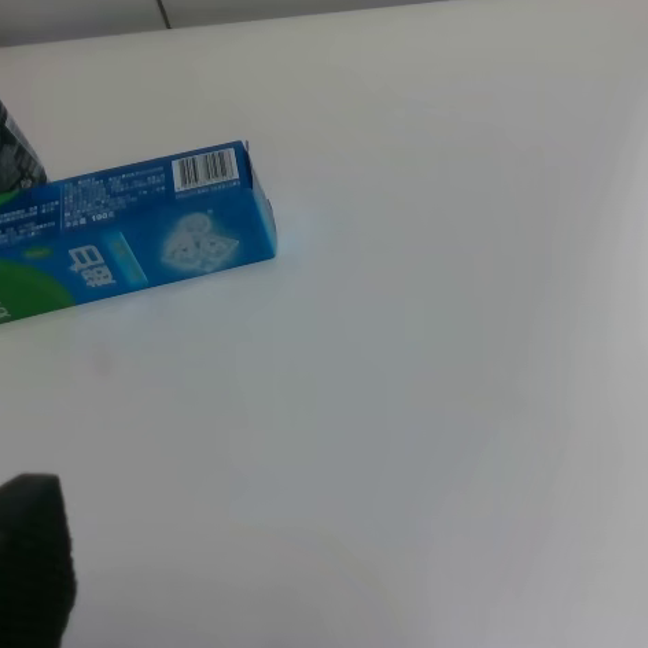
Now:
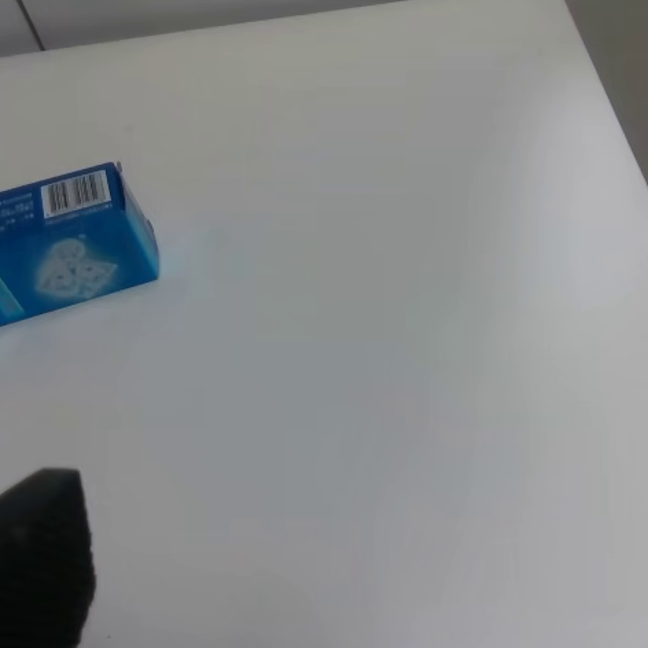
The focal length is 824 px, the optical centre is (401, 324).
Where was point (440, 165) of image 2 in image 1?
[560, 158]
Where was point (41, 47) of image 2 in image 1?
[168, 25]
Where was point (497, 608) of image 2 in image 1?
[607, 613]
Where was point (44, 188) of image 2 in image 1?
[175, 163]
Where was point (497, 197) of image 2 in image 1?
[619, 193]
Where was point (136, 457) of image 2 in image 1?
[250, 430]
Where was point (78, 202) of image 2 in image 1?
[208, 178]
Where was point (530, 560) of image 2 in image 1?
[643, 568]
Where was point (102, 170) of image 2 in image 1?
[231, 148]
